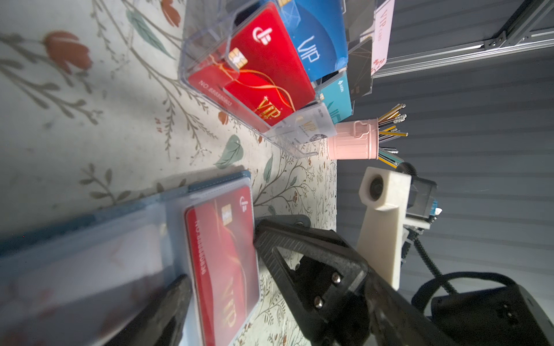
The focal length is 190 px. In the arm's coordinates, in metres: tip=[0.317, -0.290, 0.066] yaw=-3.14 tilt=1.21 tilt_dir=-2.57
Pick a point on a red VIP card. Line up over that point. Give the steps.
Red VIP card: pixel (220, 222)
Spot straight below the gripper: (213, 272)
Gap right in the picture ≈ 0.005 m
Gap up in the picture ≈ 0.024 m
Picture right, in the arm's axes = (cos(yaw), sin(yaw)) = (cos(-3.14), sin(-3.14)) = (-1.000, -0.002)
Picture up, in the arm's axes = (-sin(yaw), cos(yaw)) = (0.002, -1.000)
Move = gap right × picture right + gap up × picture up = 0.005 × (-1.000, -0.002) + 0.024 × (0.002, -1.000) = (-0.005, -0.024) m
Target = tip + move = (0.317, -0.290) + (-0.005, -0.024) = (0.312, -0.314) m
Distance to move = √((-0.005)² + (-0.024)²) = 0.025 m
Already lined up (within 0.02 m)? 0.025 ≥ 0.02, so no
